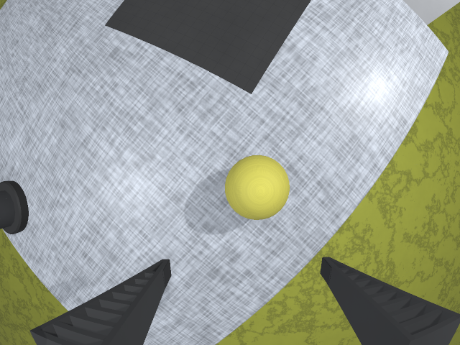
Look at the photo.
Question: Looking at the wrist camera feed, what's the up/down separation between the ball and the gripper's pointing line?
Answer: up: 1.7 in

Question: How far apart sideways are the gripper tips and the ball, and in what direction?
Answer: right: 0.5 in

Question: left or right to line up w/ point (1, 206)?
Answer: left

Question: If I wanted my jaws lined up with point (414, 100), how far would I slide sideways?
Answer: right: 10.2 in

Question: How far to the side of the end effector does point (253, 198) lie?
Answer: right: 0.4 in

Question: How far ahead of the fingertips, along the approach axis, is point (253, 198)?
Answer: approx. 2.9 in

